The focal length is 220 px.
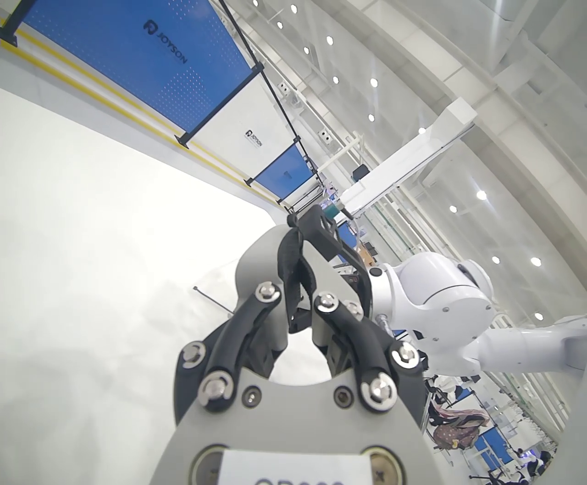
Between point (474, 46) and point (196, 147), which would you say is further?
point (474, 46)

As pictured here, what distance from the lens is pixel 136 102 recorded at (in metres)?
1.662

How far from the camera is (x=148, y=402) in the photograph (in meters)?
0.176

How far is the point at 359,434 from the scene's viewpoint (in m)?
0.050

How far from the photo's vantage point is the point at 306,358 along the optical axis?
44.3 centimetres

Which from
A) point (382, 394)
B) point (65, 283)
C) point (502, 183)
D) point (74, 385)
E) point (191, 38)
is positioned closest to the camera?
point (382, 394)

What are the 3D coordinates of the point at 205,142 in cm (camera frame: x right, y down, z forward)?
(-108.0, -116.4, 249.9)

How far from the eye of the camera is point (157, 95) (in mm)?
1678

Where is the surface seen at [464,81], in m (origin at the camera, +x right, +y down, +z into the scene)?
(2.499, -2.431, 3.095)

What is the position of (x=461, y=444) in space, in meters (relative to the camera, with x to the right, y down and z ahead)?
(1.929, 2.401, 2.354)

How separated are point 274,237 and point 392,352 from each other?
76 millimetres

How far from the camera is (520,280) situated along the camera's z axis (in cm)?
434.5

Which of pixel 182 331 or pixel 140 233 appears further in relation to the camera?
pixel 140 233

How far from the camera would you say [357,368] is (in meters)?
0.064

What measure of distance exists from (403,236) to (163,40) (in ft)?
19.369

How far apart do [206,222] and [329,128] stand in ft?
19.891

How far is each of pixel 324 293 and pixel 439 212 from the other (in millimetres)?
6270

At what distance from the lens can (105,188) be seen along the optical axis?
273mm

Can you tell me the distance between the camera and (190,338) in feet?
0.824

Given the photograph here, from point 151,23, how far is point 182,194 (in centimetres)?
165.9

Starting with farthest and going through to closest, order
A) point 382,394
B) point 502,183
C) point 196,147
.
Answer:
point 502,183 → point 196,147 → point 382,394

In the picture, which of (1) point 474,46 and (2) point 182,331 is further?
(1) point 474,46

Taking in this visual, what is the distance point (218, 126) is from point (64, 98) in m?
1.425
